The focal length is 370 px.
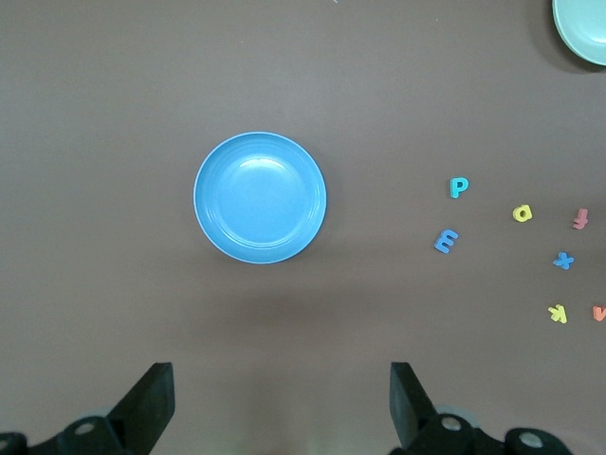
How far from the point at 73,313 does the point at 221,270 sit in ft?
0.839

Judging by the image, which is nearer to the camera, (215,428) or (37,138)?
(37,138)

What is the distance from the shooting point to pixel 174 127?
0.554 metres

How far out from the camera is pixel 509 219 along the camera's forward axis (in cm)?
58.8

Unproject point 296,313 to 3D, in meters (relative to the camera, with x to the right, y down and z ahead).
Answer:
(-0.011, 0.142, 0.607)

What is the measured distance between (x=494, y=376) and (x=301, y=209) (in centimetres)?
45.1

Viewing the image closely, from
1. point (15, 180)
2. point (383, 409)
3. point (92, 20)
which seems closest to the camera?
point (92, 20)

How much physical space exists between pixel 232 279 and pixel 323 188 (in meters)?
0.208

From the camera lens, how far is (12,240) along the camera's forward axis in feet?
1.898

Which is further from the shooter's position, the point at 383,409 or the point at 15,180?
the point at 383,409

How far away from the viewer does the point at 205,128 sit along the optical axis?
556mm

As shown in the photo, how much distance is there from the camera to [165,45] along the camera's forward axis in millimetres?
535

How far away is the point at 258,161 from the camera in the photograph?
1.838 ft

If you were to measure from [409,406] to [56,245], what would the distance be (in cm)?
62.9

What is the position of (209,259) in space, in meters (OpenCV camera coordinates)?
(-0.150, 0.051, 0.589)

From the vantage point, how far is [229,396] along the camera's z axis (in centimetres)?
63.1

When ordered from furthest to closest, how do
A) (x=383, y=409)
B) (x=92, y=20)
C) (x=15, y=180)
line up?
(x=383, y=409) > (x=15, y=180) > (x=92, y=20)

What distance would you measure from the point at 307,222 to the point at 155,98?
0.962ft

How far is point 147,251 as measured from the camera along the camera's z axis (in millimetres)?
586

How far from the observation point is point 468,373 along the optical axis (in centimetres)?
63.2

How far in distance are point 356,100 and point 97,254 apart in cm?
47.2

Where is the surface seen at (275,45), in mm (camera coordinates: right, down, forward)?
(-40, -266, 538)
